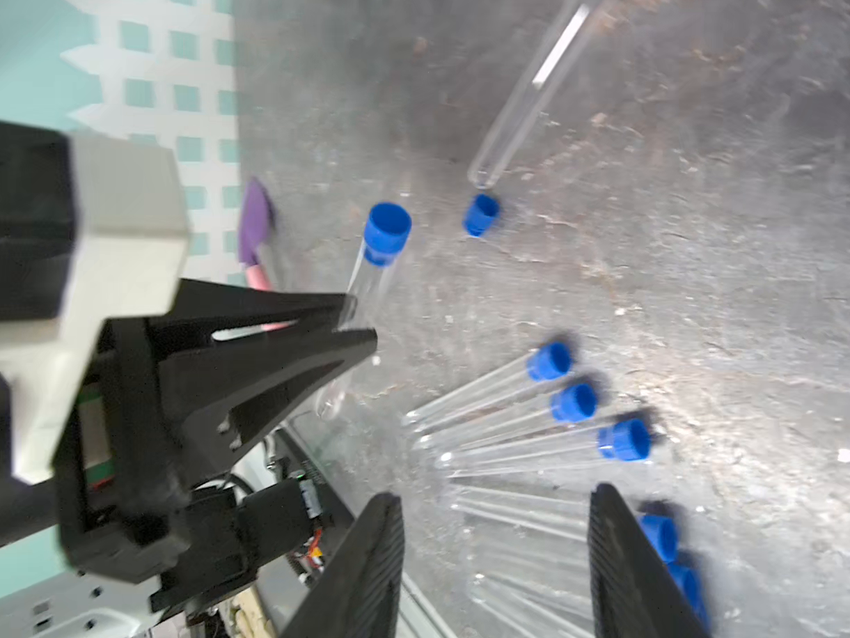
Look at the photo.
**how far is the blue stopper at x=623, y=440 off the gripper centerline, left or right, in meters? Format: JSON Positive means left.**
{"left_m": -0.055}

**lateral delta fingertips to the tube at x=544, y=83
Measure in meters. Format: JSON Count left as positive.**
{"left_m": -0.024}

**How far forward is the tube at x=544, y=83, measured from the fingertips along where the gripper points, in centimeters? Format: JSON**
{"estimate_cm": 17.3}

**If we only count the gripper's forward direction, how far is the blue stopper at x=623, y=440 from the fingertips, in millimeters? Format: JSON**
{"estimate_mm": 83}

